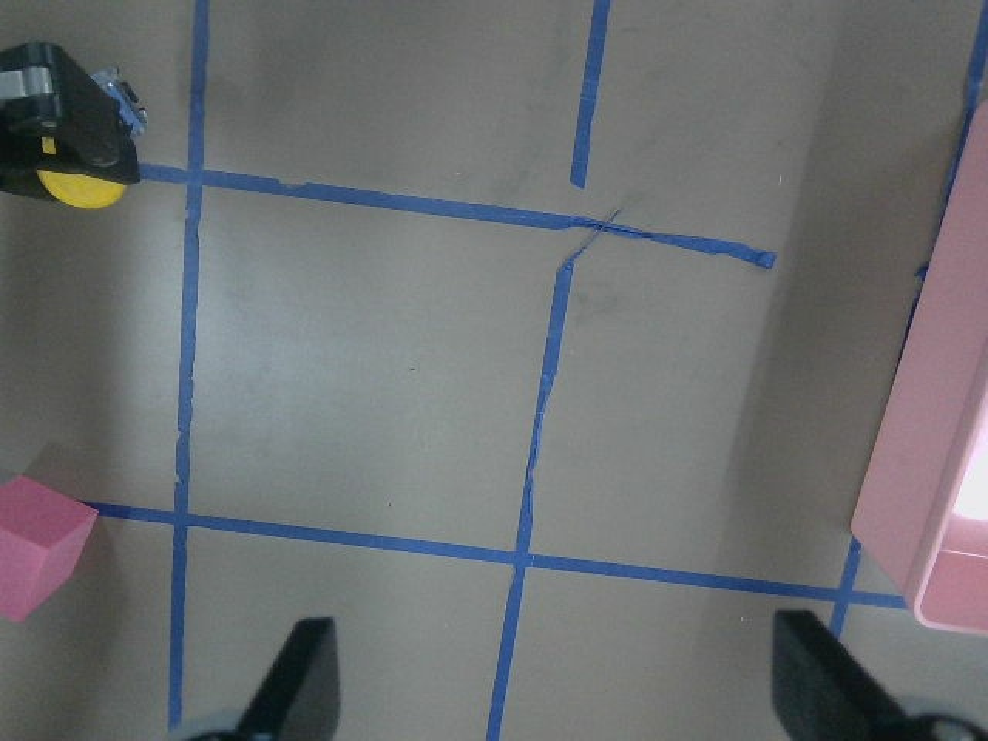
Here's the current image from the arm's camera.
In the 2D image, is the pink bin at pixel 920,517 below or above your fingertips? In the 2D image, the pink bin at pixel 920,517 is above the fingertips.
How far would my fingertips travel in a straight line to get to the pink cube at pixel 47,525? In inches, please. It measures 17.6 in.
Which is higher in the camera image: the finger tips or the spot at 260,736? In the camera image, the finger tips appear higher than the spot at 260,736.
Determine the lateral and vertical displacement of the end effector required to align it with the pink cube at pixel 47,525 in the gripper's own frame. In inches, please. Go 12.4 in to the left and 3.2 in down.
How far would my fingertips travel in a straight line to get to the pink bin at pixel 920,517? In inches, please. It measures 14.1 in.
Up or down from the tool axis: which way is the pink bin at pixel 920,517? To aim directly at the pink bin at pixel 920,517, the end effector must shift, in its own frame, down.
